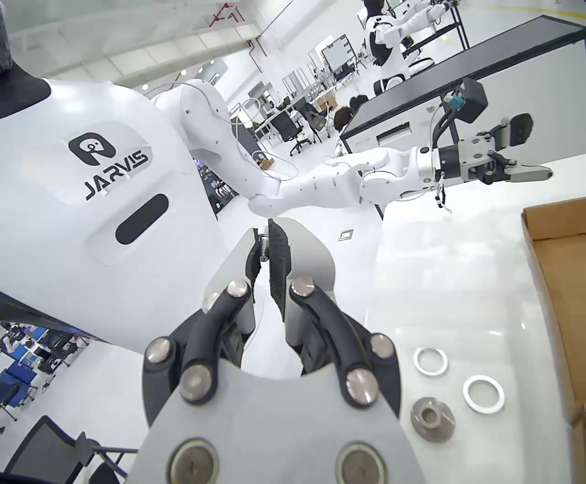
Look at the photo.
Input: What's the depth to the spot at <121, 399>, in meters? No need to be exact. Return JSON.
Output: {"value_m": 1.91}
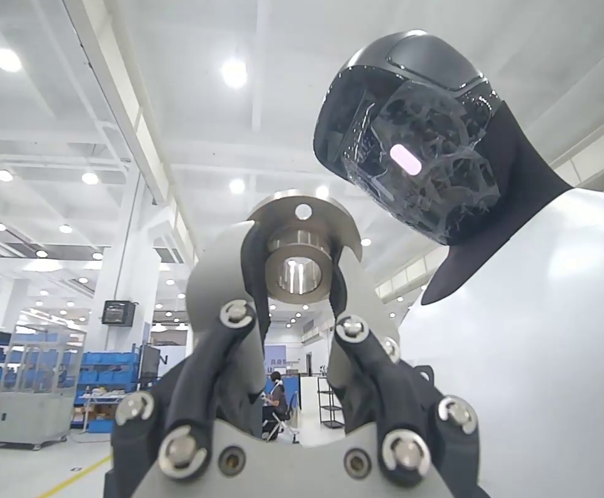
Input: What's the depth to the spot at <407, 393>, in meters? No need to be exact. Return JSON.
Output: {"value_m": 0.07}
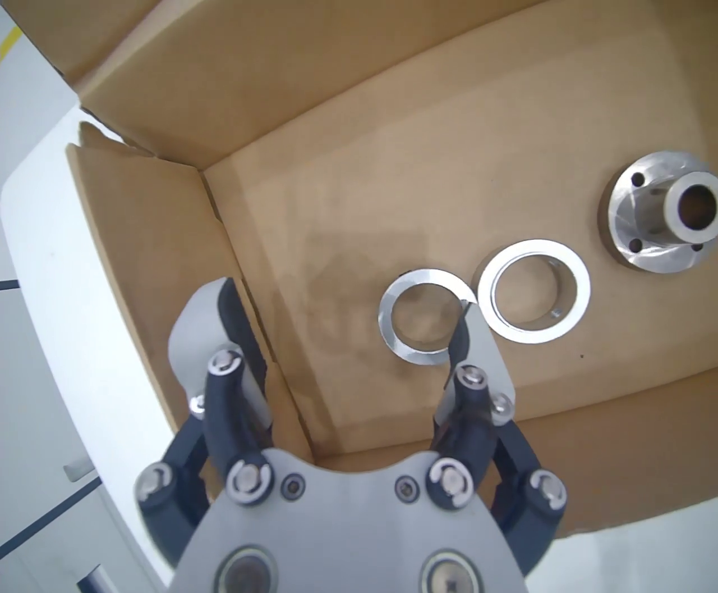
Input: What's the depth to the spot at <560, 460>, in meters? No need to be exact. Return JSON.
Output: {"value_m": 0.12}
